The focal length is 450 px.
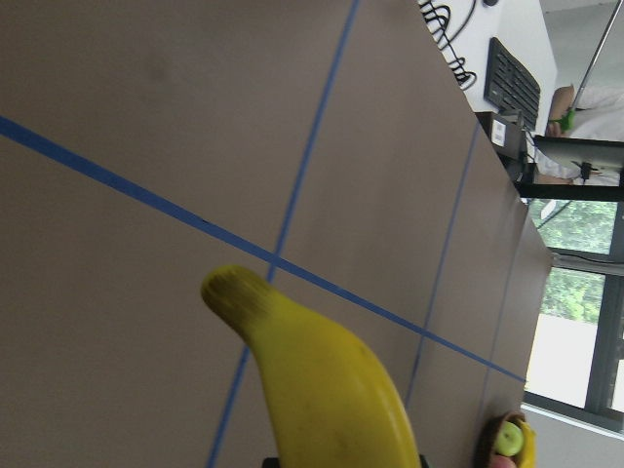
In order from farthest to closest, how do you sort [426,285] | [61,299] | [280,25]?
[426,285]
[280,25]
[61,299]

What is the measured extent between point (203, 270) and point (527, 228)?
1.019 meters

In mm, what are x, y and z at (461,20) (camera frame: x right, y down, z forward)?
(321, -462, 971)

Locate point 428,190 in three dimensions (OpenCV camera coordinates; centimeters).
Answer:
(18.2, -7.1, 70.8)

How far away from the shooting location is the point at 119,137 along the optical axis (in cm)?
32.0

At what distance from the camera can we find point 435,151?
70.8 cm

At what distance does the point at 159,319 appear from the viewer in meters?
0.364

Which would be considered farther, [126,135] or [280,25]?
[280,25]

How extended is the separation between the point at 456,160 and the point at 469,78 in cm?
18.9

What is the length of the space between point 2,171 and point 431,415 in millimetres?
779

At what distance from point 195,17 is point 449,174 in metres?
0.524

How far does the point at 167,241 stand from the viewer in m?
0.361

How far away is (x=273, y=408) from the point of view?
123 millimetres

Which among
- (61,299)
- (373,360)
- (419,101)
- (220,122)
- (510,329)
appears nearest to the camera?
(373,360)

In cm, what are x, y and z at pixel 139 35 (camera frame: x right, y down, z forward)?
(-12.3, -14.3, 32.2)

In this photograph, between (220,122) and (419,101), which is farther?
(419,101)

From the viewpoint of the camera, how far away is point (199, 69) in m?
0.363

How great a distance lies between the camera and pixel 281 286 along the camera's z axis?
471 mm

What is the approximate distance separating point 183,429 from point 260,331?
12.26 inches

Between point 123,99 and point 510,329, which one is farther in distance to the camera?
point 510,329

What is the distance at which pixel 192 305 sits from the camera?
38.8 centimetres

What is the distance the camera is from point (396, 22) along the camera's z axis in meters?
0.575

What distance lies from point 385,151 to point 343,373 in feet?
1.654
